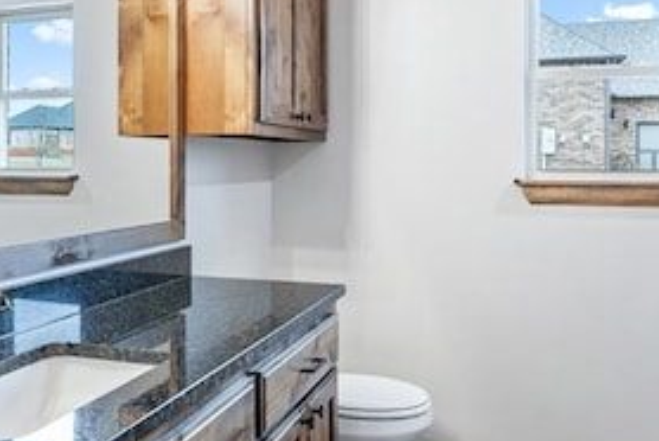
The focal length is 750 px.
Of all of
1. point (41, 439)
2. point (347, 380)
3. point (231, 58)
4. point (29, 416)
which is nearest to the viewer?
point (41, 439)

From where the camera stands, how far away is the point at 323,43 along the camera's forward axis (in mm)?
3033

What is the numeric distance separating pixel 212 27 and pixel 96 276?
0.85 metres

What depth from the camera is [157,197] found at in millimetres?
2245

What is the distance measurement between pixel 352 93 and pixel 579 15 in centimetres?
94

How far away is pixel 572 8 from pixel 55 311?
88.1 inches

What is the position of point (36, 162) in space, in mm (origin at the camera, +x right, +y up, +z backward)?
(-688, 138, -1723)

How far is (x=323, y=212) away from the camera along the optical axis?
10.4 feet

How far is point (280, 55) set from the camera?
248 cm

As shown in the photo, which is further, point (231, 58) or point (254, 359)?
point (231, 58)

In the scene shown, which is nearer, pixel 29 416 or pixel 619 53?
pixel 29 416

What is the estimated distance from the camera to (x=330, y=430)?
7.10 feet

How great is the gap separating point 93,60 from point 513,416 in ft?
6.82

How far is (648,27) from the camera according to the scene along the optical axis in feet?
9.39

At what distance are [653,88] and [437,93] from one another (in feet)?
2.64

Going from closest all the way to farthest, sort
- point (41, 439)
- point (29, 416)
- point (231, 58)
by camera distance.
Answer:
1. point (41, 439)
2. point (29, 416)
3. point (231, 58)

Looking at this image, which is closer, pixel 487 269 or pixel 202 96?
pixel 202 96

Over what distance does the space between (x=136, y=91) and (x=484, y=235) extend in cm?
151

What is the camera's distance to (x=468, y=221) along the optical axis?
2.98m

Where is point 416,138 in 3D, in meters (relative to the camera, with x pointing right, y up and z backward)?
(0.35, 0.34, -3.02)

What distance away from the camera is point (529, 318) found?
2949 millimetres

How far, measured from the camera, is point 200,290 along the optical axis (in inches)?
88.0

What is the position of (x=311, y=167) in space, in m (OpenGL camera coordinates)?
(-0.08, 0.23, -3.15)
